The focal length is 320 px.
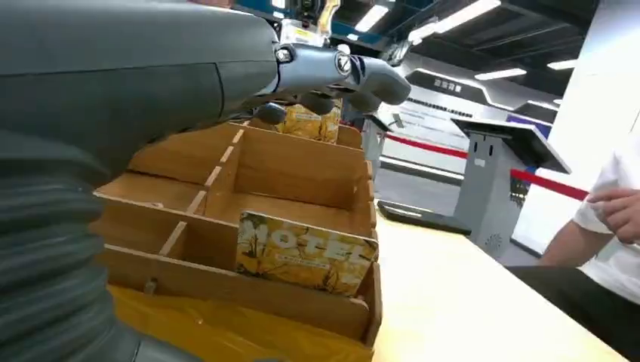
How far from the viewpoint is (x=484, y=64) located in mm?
5574

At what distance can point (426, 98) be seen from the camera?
5848 mm

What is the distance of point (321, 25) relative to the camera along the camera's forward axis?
1929 mm

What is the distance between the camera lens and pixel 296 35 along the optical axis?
6.276ft

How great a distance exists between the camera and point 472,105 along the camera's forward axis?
5.820m

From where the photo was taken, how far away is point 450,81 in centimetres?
578.8

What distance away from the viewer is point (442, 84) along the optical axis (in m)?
5.806

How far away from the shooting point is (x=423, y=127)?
5.915 meters

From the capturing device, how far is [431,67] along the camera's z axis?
18.927ft
